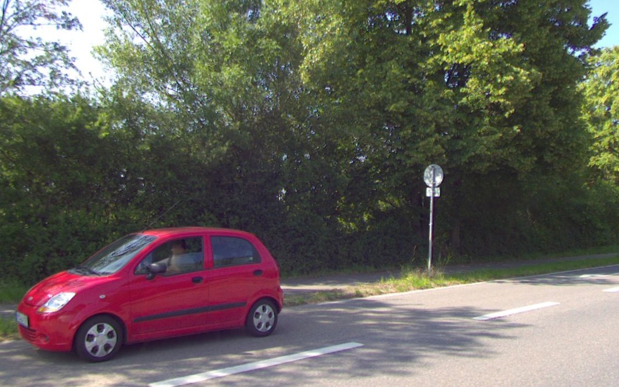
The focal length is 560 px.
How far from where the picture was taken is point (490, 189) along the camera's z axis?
2690 centimetres

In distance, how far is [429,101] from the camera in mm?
19010

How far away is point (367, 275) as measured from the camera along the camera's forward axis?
57.1ft

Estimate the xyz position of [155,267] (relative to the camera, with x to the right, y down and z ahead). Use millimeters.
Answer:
(-1865, 859, 6573)

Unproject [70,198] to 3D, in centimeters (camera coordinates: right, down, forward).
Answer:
(-634, 12, 1429)

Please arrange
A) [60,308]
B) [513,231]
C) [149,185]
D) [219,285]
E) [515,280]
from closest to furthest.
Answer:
[60,308], [219,285], [149,185], [515,280], [513,231]

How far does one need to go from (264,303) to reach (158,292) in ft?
5.33

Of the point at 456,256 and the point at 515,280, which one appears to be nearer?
the point at 515,280

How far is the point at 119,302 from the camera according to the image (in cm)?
619

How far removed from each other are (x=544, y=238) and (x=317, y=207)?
644 inches

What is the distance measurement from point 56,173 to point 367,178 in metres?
11.7

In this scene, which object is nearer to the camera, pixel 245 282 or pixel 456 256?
pixel 245 282

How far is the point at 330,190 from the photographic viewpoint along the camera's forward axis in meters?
18.7

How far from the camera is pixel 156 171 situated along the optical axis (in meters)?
14.9

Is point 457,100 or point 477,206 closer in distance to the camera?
point 457,100

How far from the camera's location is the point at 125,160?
14.5 metres

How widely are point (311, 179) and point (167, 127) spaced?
17.2 feet

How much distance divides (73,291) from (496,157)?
54.6 ft

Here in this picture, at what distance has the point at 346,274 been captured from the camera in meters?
17.7

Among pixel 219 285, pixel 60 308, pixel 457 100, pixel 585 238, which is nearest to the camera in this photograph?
pixel 60 308

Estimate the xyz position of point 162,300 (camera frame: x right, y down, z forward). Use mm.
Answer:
(-1776, 1244, 6539)

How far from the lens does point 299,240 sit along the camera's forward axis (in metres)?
17.3

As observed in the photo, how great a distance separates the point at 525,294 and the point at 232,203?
8.03 m
